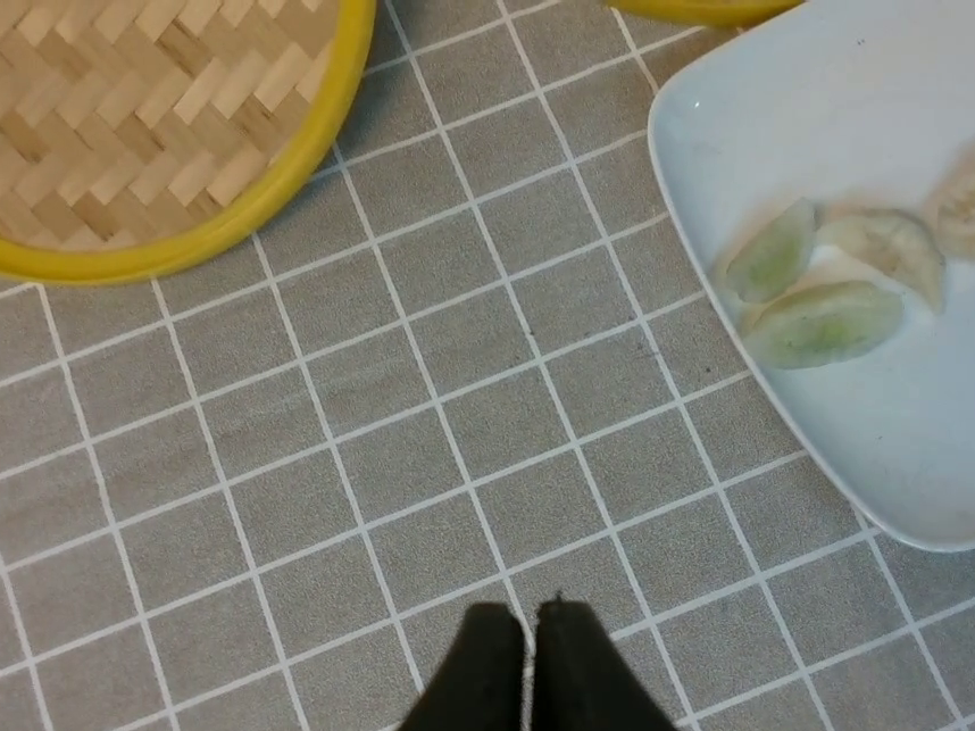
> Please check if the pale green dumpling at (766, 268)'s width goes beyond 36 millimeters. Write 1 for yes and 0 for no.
0
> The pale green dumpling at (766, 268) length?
45 millimeters
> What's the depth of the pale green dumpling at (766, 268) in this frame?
417 millimeters
